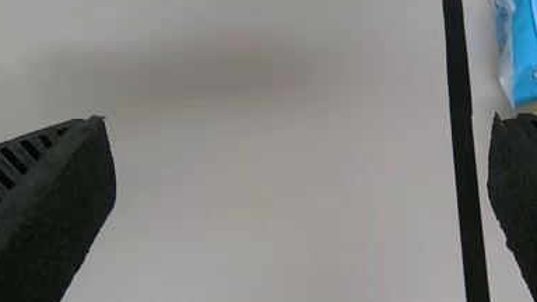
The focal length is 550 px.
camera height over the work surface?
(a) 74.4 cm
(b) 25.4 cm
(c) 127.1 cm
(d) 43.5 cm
(d)

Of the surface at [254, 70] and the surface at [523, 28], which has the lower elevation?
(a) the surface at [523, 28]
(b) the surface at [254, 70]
(b)

